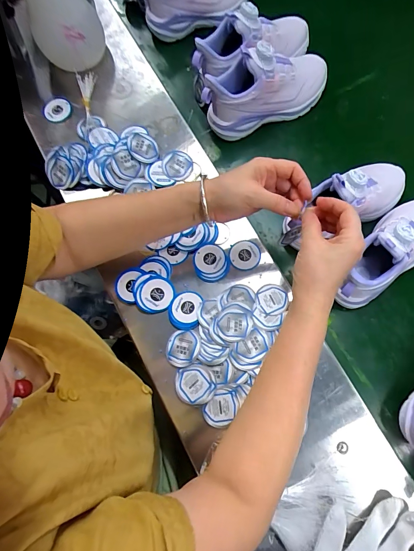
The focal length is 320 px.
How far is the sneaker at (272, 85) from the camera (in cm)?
50.8
